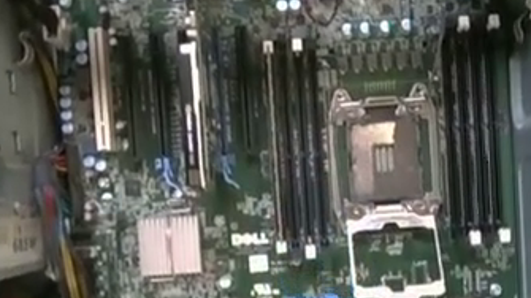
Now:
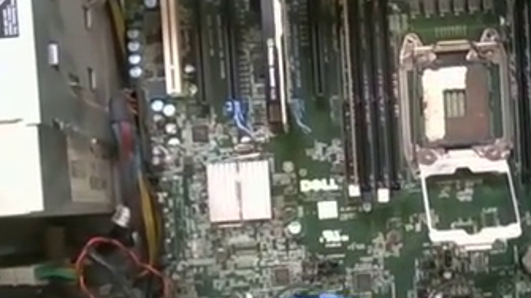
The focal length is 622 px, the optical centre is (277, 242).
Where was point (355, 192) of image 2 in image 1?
[282, 248]
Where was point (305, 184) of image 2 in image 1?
[236, 238]
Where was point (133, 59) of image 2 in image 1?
[65, 115]
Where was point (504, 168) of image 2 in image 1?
[431, 224]
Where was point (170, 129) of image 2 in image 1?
[103, 183]
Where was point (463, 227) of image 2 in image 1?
[391, 282]
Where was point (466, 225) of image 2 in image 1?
[395, 279]
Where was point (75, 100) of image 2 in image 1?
out of view
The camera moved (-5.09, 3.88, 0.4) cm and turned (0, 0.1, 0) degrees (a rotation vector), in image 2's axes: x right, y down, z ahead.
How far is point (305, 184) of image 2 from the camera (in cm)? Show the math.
Same point in image 1: (236, 238)
Lens distortion: small
Without the rotation = (236, 238) rotated by (0, -0.1, 0) degrees = (235, 238)
Disparity in x = 235 - 305 = -70 px
Pixels from centre = 235 - 277 = -42 px
Depth = (focal length × move right - pixels from centre × move ahead) / disparity = (622 × (-5.09) - (-42) × 0.4) / (-70) = (-3165.98 - (-16.8)) / (-70) = -3149.18 / (-70) = 45.0 cm
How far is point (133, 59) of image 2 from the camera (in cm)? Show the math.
Same point in image 1: (65, 115)
Lens distortion: small
Without the rotation = (65, 115) rotated by (0, -0.1, 0) degrees = (64, 115)
Disparity in x = 64 - 133 = -69 px
Pixels from centre = 64 - 277 = -213 px
Depth = (focal length × move right - pixels from centre × move ahead) / disparity = (622 × (-5.09) - (-213) × 0.4) / (-69) = (-3165.98 - (-85.2)) / (-69) = -3080.78 / (-69) = 44.6 cm
